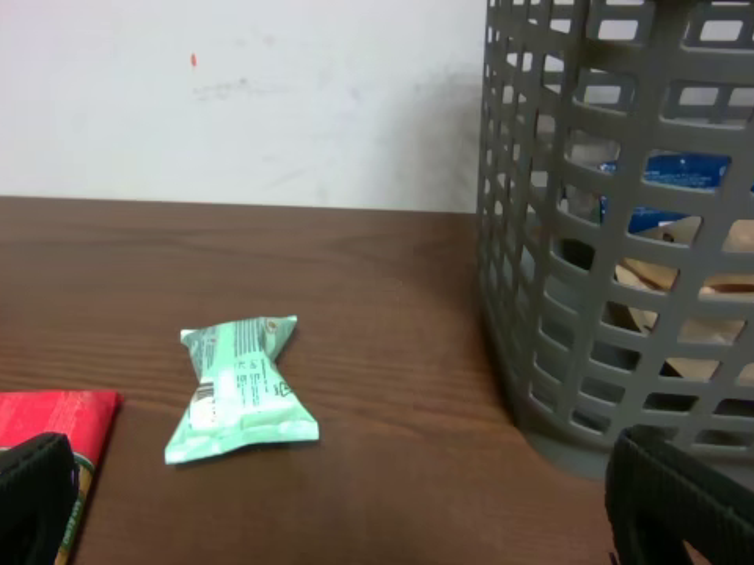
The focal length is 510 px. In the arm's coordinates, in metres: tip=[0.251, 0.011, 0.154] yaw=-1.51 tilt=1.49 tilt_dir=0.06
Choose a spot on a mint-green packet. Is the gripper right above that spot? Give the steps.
Mint-green packet: pixel (244, 410)
Where the gripper would land: below the image
Offset right in the image: about -0.041 m
Offset up in the image: about 0.153 m
Image right, in the arm's axes = (cos(yaw), sin(yaw)) = (cos(-1.51), sin(-1.51)) = (0.061, -0.998)
Image up, in the arm's axes = (-sin(yaw), cos(yaw)) = (0.998, 0.061)
Move = offset right * image right + offset up * image up = -0.041 * (0.061, -0.998) + 0.153 * (0.998, 0.061) = (0.150, 0.050) m
Goal = tip + move = (0.251, 0.011) + (0.150, 0.050) = (0.401, 0.061) m
Distance to move = sqrt(0.150^2 + 0.050^2) = 0.158 m
Lined up (within 0.02 m)? 0.158 >= 0.02, so no
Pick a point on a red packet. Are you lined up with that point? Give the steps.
Red packet: pixel (0, 418)
Where the gripper would land: below the image
Offset right in the image: about -0.185 m
Offset up in the image: about 0.150 m
Image right, in the arm's axes = (cos(yaw), sin(yaw)) = (cos(-1.51), sin(-1.51)) = (0.061, -0.998)
Image up, in the arm's axes = (-sin(yaw), cos(yaw)) = (0.998, 0.061)
Move = offset right * image right + offset up * image up = -0.185 * (0.061, -0.998) + 0.150 * (0.998, 0.061) = (0.138, 0.194) m
Goal = tip + move = (0.251, 0.011) + (0.138, 0.194) = (0.389, 0.205) m
Distance to move = sqrt(0.138^2 + 0.194^2) = 0.238 m
Lined up (within 0.02 m)? 0.238 >= 0.02, so no
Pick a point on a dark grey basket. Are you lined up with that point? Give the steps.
Dark grey basket: pixel (677, 79)
Where the gripper would land: below the image
Offset right in the image: about 0.119 m
Offset up in the image: about 0.112 m
Image right, in the arm's axes = (cos(yaw), sin(yaw)) = (cos(-1.51), sin(-1.51)) = (0.061, -0.998)
Image up, in the arm's axes = (-sin(yaw), cos(yaw)) = (0.998, 0.061)
Move = offset right * image right + offset up * image up = 0.119 * (0.061, -0.998) + 0.112 * (0.998, 0.061) = (0.119, -0.112) m
Goal = tip + move = (0.251, 0.011) + (0.119, -0.112) = (0.370, -0.101) m
Distance to move = sqrt(0.119^2 + (-0.112)^2) = 0.163 m
Lined up (within 0.02 m)? 0.163 >= 0.02, so no
